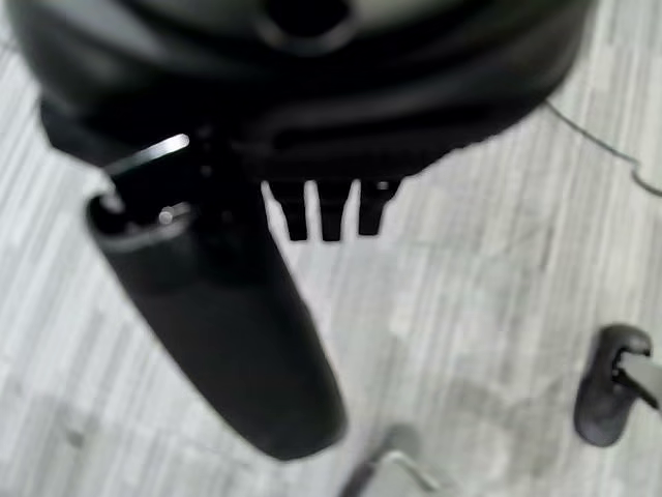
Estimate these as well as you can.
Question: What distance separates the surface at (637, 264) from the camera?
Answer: The depth is 499 mm.

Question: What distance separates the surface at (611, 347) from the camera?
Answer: The depth is 462 mm.

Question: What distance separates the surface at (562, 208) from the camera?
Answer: The depth is 532 mm.

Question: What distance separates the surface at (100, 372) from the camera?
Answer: The depth is 610 mm.

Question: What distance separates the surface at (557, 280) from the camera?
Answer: The depth is 513 mm.

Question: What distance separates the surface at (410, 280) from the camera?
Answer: The depth is 549 mm.

